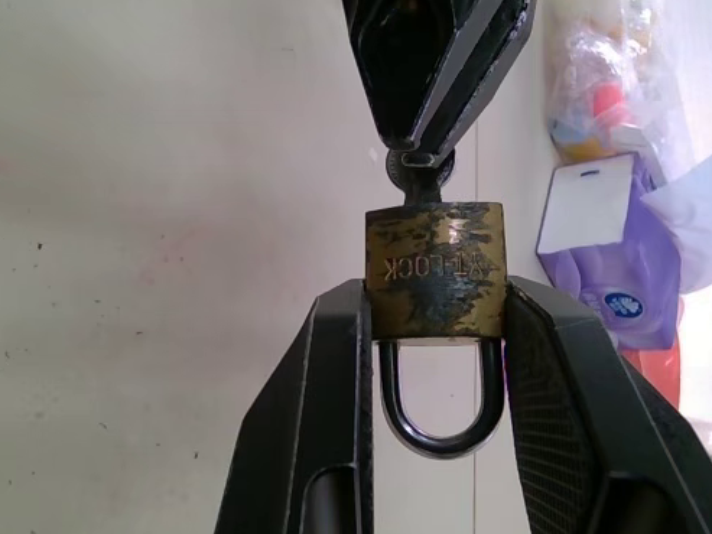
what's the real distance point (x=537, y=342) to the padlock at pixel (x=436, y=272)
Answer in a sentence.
Between point (x=537, y=342) and the padlock at pixel (x=436, y=272), the distance is 0.8 inches.
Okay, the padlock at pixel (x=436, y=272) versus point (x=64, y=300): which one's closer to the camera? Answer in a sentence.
In the depth comparison of the padlock at pixel (x=436, y=272) and point (x=64, y=300), the closer one is the padlock at pixel (x=436, y=272).
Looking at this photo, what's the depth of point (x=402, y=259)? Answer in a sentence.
From where the picture was taken, point (x=402, y=259) is about 3.8 inches away.
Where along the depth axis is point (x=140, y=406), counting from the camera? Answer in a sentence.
The distance between the lens and point (x=140, y=406) is 6.0 inches.
